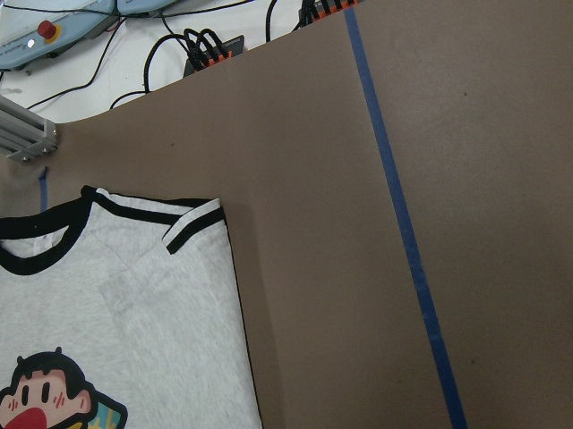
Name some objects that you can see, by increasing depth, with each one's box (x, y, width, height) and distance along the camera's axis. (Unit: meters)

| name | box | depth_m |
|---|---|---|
| gray t-shirt | [0, 187, 261, 242] | 0.404 |
| red emergency stop button | [38, 21, 19, 19] | 0.687 |

